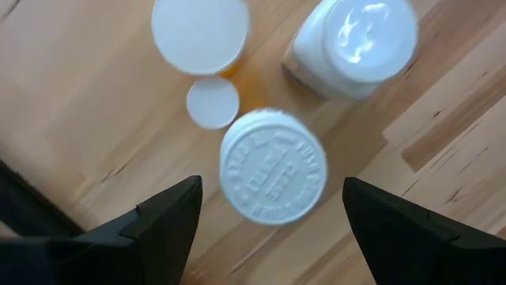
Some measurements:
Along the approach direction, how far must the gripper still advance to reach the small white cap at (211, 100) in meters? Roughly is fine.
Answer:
0.04 m.
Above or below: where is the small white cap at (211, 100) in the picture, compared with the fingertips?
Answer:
Above.
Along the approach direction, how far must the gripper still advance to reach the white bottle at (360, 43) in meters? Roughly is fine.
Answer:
0.02 m.
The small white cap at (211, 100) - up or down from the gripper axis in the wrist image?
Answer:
Up.
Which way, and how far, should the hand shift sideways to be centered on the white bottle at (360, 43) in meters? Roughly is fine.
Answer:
Right by 0.03 m.
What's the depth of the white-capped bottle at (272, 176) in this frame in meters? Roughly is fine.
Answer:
0.10 m.
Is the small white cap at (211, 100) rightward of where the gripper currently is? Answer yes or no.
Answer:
No.
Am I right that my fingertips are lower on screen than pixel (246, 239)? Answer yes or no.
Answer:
No.
